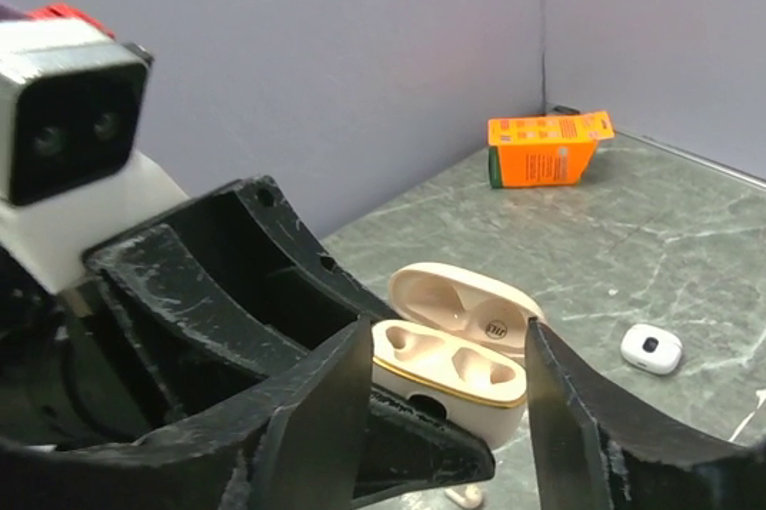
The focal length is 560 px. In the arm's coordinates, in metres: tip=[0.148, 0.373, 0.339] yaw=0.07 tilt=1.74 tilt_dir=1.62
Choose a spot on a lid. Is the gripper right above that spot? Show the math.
Lid: pixel (448, 297)
Where the gripper would land: (457, 386)
Gap right in the image ≈ -0.003 m
Gap up in the image ≈ 0.031 m
Image right, in the arm's axes = (cos(yaw), sin(yaw)) = (cos(0.07), sin(0.07)) = (0.998, 0.070)
Image up, in the arm's axes = (-sin(yaw), cos(yaw)) = (-0.070, 0.998)
Move = gap right × image right + gap up × image up = -0.003 × (0.998, 0.070) + 0.031 × (-0.070, 0.998) = (-0.005, 0.031) m
Target = tip + move = (0.148, 0.373) + (-0.005, 0.031) = (0.143, 0.404) m
Length of the move = √((-0.005)² + 0.031²) = 0.031 m
Lined up (within 0.02 m)? 0.031 ≥ 0.02, so no
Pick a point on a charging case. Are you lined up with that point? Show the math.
Charging case: pixel (450, 357)
Where the gripper would land: (457, 386)
Gap right in the image ≈ -0.002 m
Gap up in the image ≈ 0.011 m
Image right, in the arm's axes = (cos(yaw), sin(yaw)) = (cos(0.07), sin(0.07)) = (0.998, 0.070)
Image up, in the arm's axes = (-sin(yaw), cos(yaw)) = (-0.070, 0.998)
Move = gap right × image right + gap up × image up = -0.002 × (0.998, 0.070) + 0.011 × (-0.070, 0.998) = (-0.003, 0.011) m
Target = tip + move = (0.148, 0.373) + (-0.003, 0.011) = (0.145, 0.384) m
Length of the move = √((-0.003)² + 0.011²) = 0.011 m
Lined up (within 0.02 m)? 0.011 < 0.02, so yes
